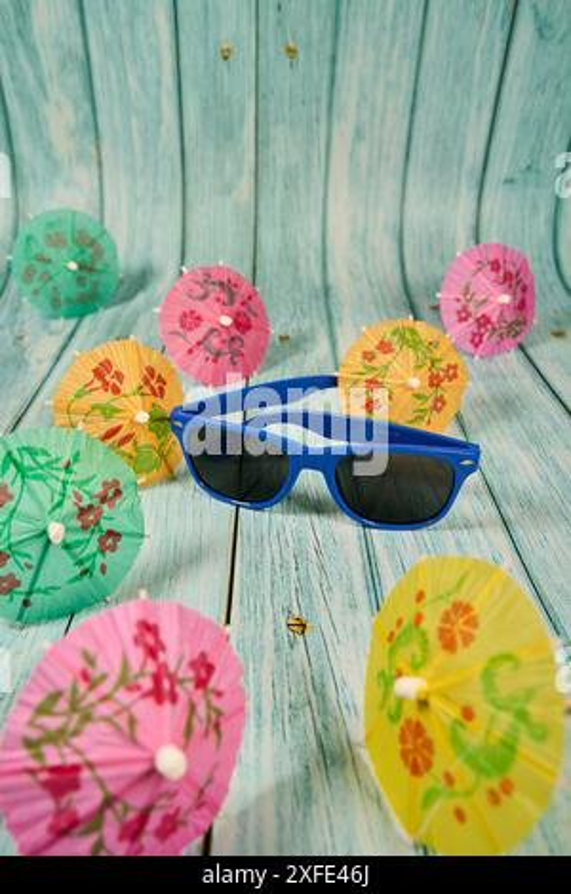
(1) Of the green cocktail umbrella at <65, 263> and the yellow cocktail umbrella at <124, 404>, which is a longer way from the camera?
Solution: the green cocktail umbrella
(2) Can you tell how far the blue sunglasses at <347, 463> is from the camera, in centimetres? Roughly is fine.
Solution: about 58 centimetres
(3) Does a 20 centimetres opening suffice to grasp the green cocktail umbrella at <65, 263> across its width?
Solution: yep
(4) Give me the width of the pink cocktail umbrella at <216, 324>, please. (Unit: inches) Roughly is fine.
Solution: about 3 inches
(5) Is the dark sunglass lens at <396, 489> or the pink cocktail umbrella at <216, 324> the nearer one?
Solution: the dark sunglass lens
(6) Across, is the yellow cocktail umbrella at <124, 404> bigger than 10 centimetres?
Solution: nope
